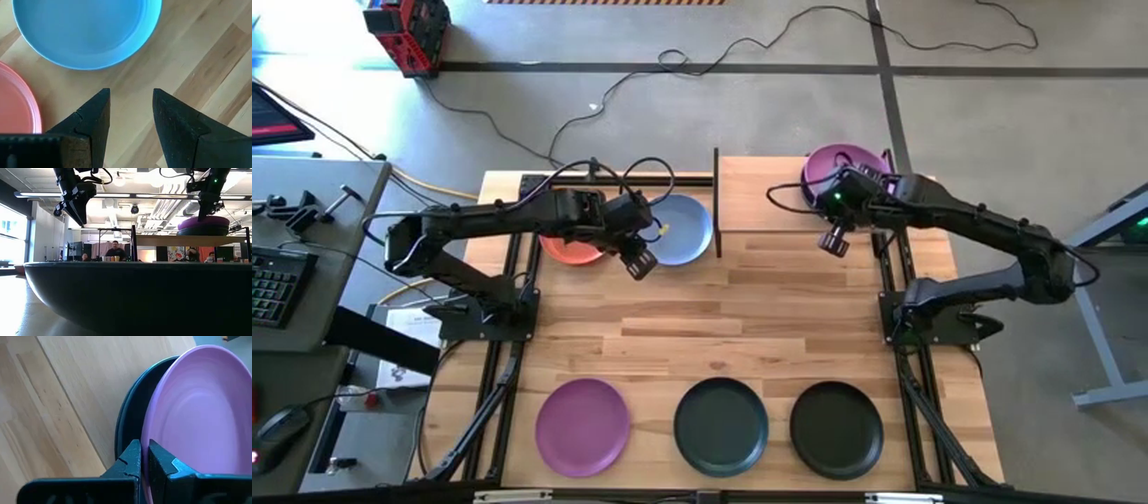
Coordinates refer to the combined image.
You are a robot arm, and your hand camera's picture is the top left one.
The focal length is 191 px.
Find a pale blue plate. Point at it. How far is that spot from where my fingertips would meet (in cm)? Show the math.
Where the fingertips would meet: pixel (134, 97), depth ~ 11.0 cm
Pale blue plate: pixel (86, 10), depth ~ 27.6 cm
Forward = object depth - fingertip depth = 27.6 - 11.0 = 16.6 cm
Right of the fingertips ~ -5.4 cm
Down from the fingertips ~ -9.8 cm
Straight-line distance = sqrt(forward**2 + right**2 + down**2) = sqrt(16.6**2 + (-5.4)**2 + (-9.8)**2) = 20.0 cm
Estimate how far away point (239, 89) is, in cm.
27.4
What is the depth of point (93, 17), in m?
0.275
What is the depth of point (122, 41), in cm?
26.7
